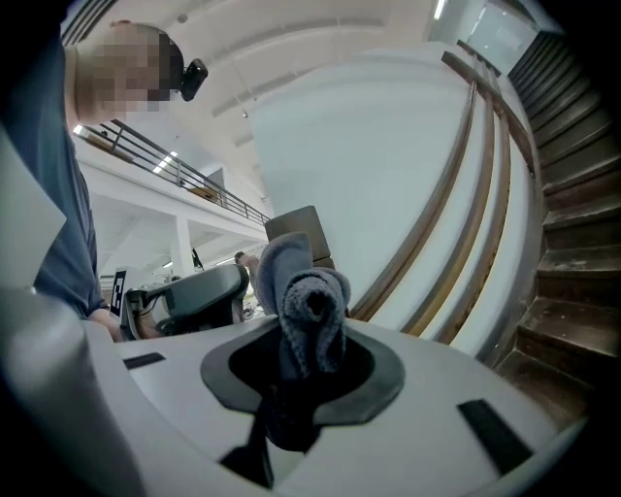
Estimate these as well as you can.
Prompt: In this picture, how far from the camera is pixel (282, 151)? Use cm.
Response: roughly 56.8 centimeters

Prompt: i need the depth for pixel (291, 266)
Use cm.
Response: roughly 10.3 centimeters

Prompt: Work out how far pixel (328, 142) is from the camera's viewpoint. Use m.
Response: roughly 0.549 meters

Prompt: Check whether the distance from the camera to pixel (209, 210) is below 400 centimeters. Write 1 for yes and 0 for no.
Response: 1

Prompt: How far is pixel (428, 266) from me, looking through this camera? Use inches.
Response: roughly 17.7 inches

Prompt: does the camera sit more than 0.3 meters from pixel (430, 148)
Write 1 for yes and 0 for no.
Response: 1

